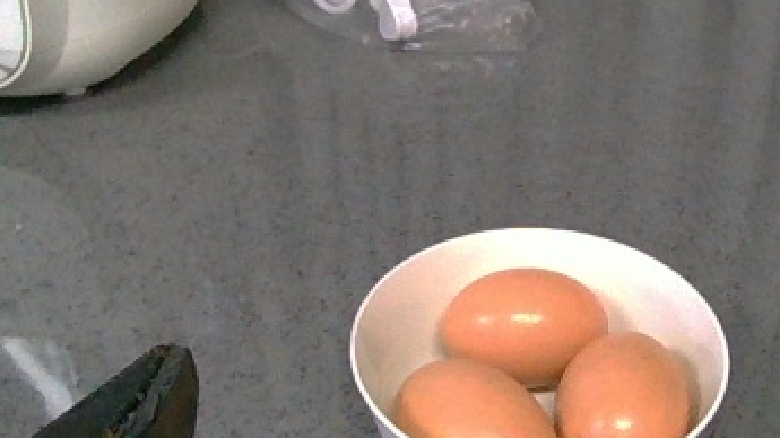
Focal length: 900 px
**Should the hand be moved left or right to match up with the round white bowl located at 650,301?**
right

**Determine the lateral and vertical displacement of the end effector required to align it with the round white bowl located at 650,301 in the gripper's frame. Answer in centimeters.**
right: 5.3; down: 12.6

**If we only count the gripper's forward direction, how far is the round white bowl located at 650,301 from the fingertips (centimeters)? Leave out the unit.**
17.6

